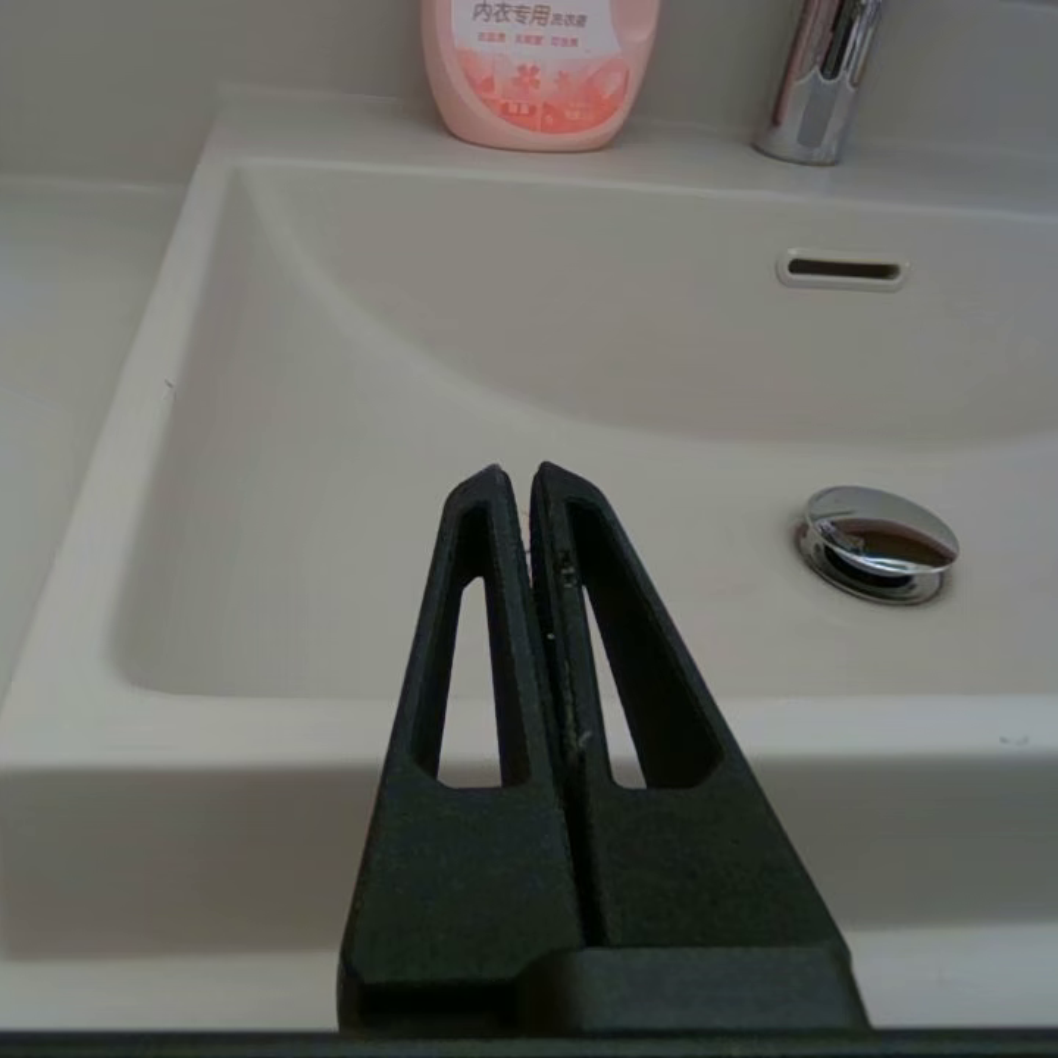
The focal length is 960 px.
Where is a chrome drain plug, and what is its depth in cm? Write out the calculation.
Position in the image: (876, 541)
Endpoints: (804, 514), (947, 576)
Size in the image = √((947 − 804)² + (576 − 514)²) = 156 px
Real size ≈ 6.3 cm
Depth = focal length × real size ÷ size in the image = 960 × 6.3 ÷ 156 = 38.8 cm
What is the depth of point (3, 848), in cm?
16.4
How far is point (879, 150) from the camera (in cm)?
52.4
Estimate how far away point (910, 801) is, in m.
0.18
